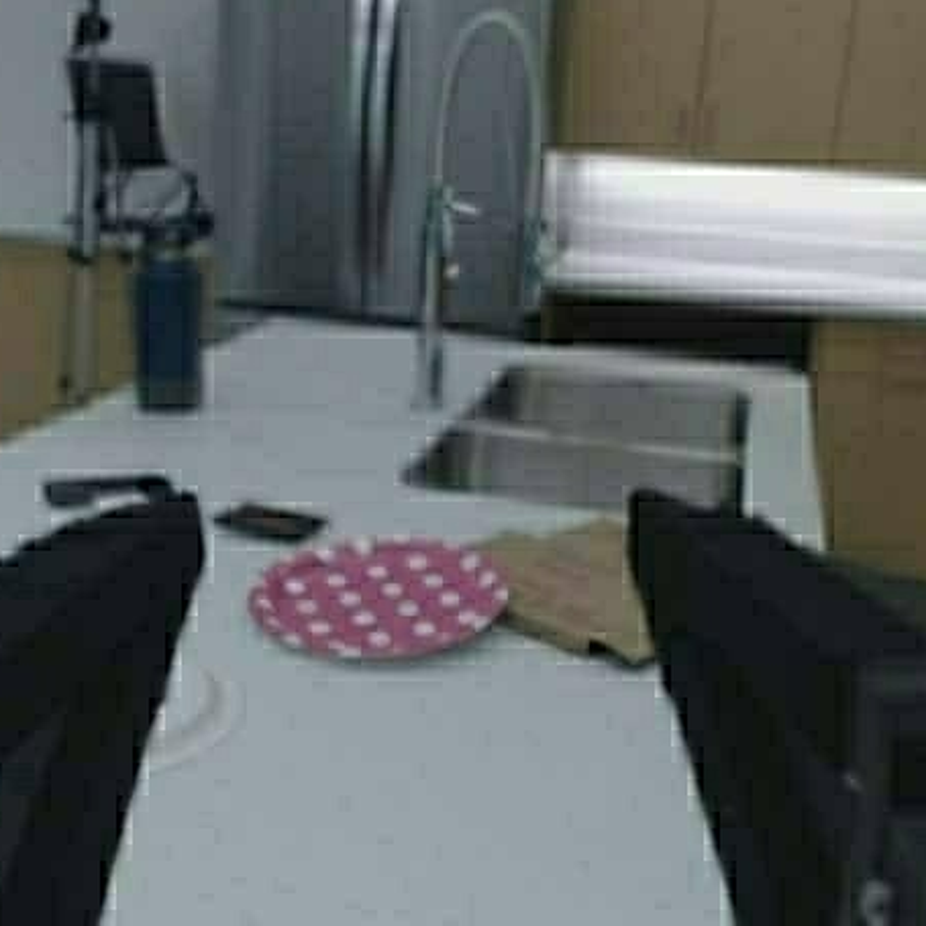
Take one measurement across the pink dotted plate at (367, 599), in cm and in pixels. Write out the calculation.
Real size ≈ 20.6 cm
Edges: (249, 603), (506, 595)
Size in pixels = √((506 − 249)² + (603 − 595)²) = 257 px
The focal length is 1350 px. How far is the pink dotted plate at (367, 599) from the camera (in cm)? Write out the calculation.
Depth = focal length × real size ÷ size in pixels = 1350 × 20.6 ÷ 257 = 108.2 cm
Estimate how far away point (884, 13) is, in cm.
340.3
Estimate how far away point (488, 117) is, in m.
3.30
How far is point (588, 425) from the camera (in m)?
2.03
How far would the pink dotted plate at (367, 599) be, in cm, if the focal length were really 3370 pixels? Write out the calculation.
Depth = focal length × real size ÷ size in pixels = 3370 × 20.6 ÷ 257 = 270.1 cm
